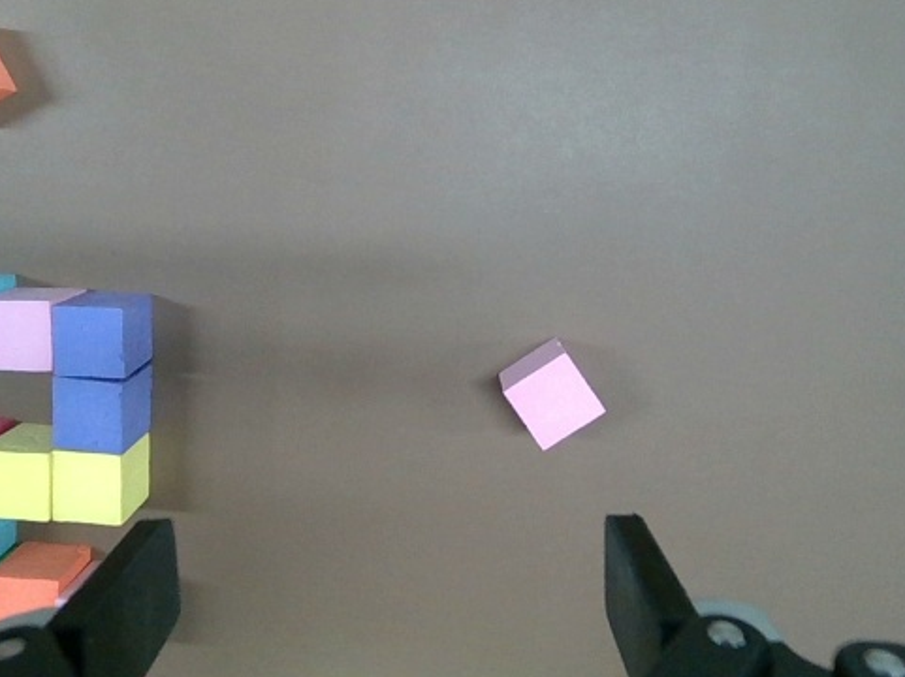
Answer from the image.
The Euclidean distance from the gripper fingertips to the pink block at 546,390 is 0.43 m.
